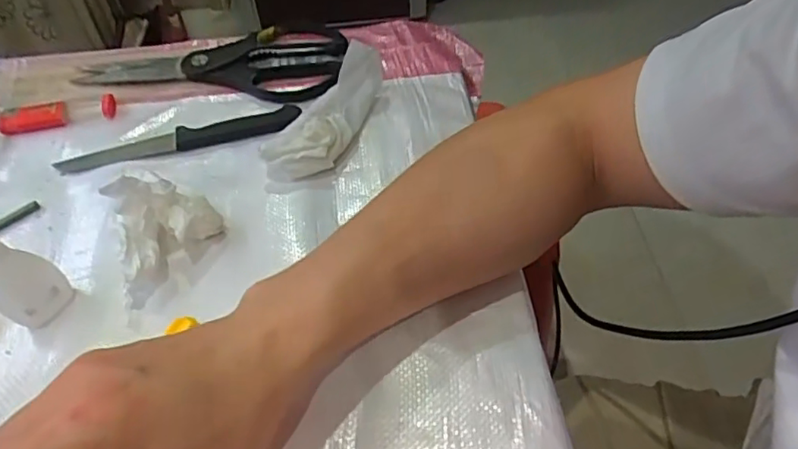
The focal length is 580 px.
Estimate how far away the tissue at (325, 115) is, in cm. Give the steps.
Edges: (379, 54), (271, 179)
Actual size across the view ≈ 11.9 cm
Size in the image = √((379 − 271)² + (179 − 54)²) = 165 px
Distance = focal length × actual size ÷ size in the image = 580 × 11.9 ÷ 165 = 41.8 cm
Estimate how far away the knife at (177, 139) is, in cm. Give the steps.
Edges: (53, 164), (299, 115)
Actual size across the view ≈ 18.3 cm
Size in the image = √((299 − 53)² + (164 − 115)²) = 251 px
Distance = focal length × actual size ÷ size in the image = 580 × 18.3 ÷ 251 = 42.3 cm
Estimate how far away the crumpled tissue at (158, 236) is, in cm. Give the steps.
Edges: (126, 301), (223, 218)
Actual size across the view ≈ 7.7 cm
Size in the image = √((223 − 126)² + (301 − 218)²) = 128 px
Distance = focal length × actual size ÷ size in the image = 580 × 7.7 ÷ 128 = 34.9 cm
